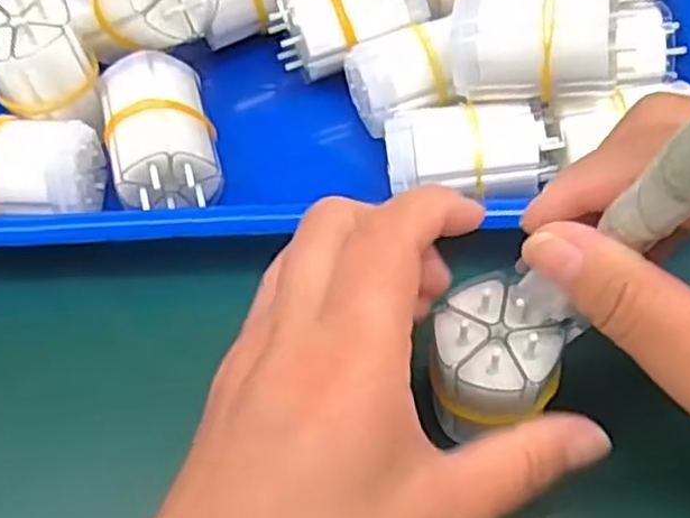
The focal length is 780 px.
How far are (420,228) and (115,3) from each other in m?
0.175

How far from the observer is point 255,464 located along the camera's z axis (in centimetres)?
19.2

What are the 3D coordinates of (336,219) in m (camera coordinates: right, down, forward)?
(-0.002, -0.011, 0.230)

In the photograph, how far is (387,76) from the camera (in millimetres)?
313

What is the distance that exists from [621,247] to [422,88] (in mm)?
143

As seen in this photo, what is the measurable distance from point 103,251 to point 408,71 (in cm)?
14.3

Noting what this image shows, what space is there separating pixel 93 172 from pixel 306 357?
0.160m

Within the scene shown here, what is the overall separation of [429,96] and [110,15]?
127 millimetres

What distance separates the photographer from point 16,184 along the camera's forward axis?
0.301m

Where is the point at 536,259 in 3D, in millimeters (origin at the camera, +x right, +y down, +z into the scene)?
(51, 0, 202)

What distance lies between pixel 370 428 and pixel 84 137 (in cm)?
18.3

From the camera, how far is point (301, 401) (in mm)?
193

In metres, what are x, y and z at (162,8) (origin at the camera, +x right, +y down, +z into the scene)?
(-0.067, -0.094, 0.309)

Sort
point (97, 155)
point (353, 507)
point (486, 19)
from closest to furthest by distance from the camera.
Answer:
point (353, 507) → point (486, 19) → point (97, 155)

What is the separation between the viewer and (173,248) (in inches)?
12.99

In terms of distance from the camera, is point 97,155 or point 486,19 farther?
point 97,155

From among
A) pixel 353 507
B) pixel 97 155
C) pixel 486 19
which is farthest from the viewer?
pixel 97 155

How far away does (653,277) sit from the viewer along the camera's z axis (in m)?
0.188

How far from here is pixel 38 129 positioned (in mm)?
303

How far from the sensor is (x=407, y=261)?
0.677 ft

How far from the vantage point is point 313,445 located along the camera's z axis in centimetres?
18.7

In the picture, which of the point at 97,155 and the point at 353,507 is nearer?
the point at 353,507
